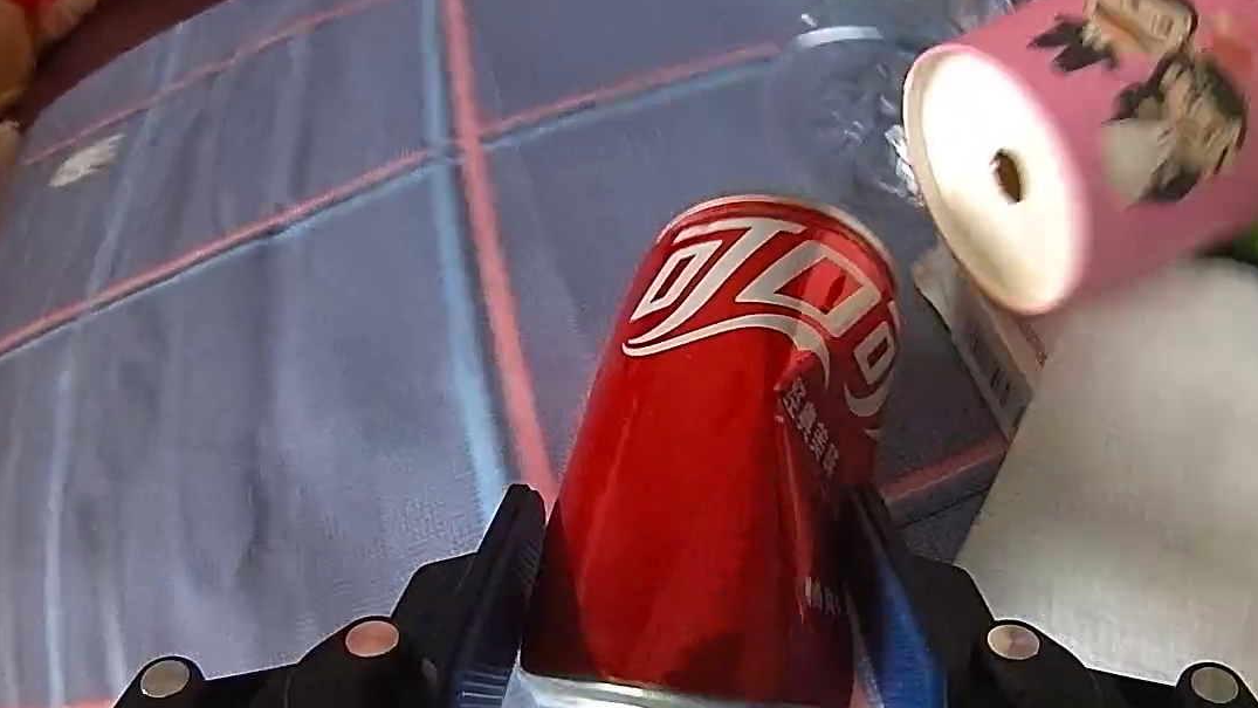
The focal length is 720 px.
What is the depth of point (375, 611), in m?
0.152
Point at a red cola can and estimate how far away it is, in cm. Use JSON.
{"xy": [730, 433], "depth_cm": 10.2}
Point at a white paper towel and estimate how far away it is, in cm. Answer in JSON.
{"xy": [1201, 550], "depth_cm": 10.4}
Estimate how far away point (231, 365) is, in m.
0.198
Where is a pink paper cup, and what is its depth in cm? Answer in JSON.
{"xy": [1118, 117], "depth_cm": 10.1}
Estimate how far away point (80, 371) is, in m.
0.205
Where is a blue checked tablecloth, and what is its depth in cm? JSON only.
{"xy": [240, 290], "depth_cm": 21.7}
